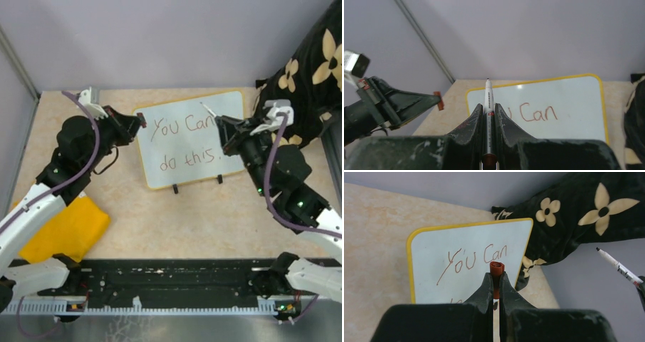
The surface at x=593, y=108 and the slim white marker at pixel x=487, y=93: distance (cm)? Digits only. Answer: 28.3
Let me know how far beyond the slim white marker at pixel x=487, y=93 the surface at x=536, y=66 sits along the viewing direction. Answer in cm. Digits only. Answer: 54.2
Which of the surface at x=593, y=108 and the surface at x=426, y=91 is the camera farther from? Answer: surface at x=426, y=91
I want to know how far the surface at x=562, y=46 is from the camera. Answer in cm. Digits only. Answer: 60.3
Please tell me the depth of the surface at x=354, y=105 as seen from the camera. Answer in cm. Digits only. Answer: 25.6
Determine the distance from the surface at x=536, y=66 to the surface at x=426, y=91. Answer in cm. Digits only. Answer: 63.5
